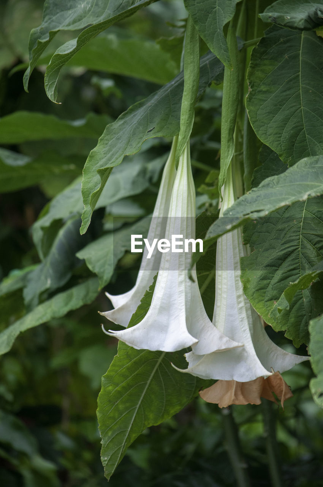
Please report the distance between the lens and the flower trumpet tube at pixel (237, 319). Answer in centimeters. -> 58.0 centimeters
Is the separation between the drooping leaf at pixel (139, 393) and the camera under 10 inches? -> no
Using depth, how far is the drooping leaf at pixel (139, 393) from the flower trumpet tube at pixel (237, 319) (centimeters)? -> 12.8 centimeters
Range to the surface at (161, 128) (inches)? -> 24.8 inches
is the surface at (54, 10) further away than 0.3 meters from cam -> yes
